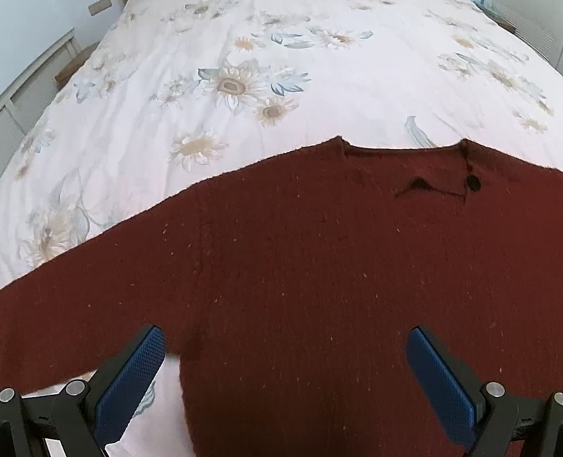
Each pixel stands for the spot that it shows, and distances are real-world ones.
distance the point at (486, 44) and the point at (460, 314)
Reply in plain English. A straight line from the point at (486, 44) to the point at (460, 314) would be 0.686 m long.
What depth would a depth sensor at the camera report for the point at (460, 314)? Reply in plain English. In camera coordinates, the point at (460, 314) has a depth of 0.199 m.
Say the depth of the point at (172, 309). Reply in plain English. Judging by eye, the point at (172, 309) is 0.232 m from the camera.
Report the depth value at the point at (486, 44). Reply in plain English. Seen from the camera, the point at (486, 44) lies at a depth of 0.455 m.
